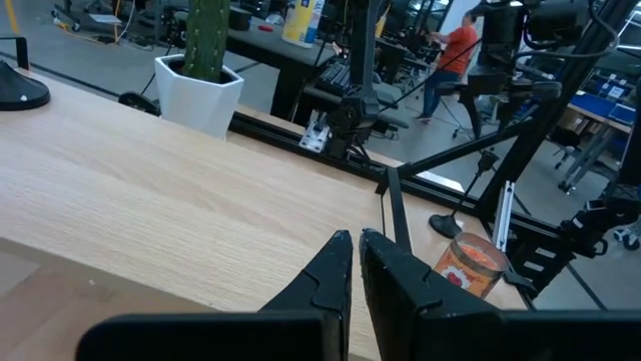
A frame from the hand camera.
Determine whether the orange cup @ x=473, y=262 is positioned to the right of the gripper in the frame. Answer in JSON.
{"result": true}
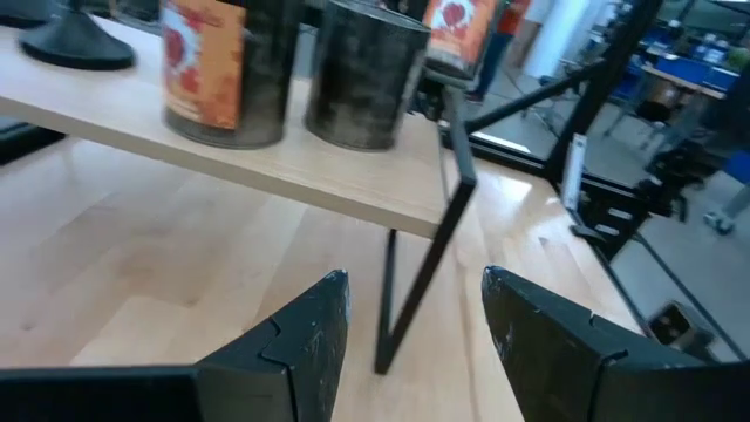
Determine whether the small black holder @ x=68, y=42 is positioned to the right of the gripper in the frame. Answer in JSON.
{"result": false}
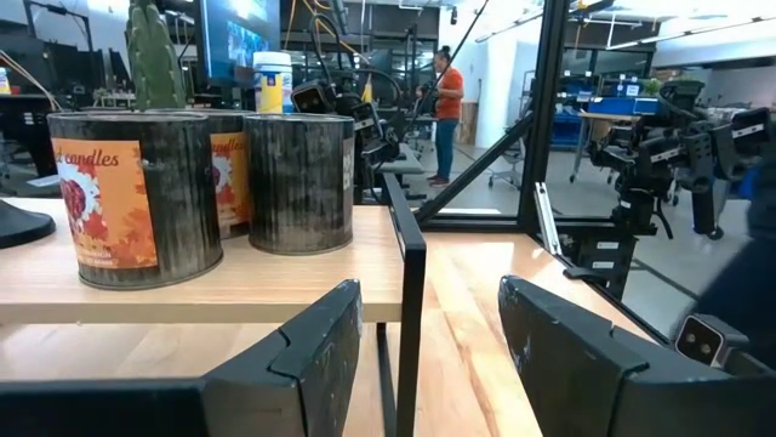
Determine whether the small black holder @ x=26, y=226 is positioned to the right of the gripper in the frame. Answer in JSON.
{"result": false}
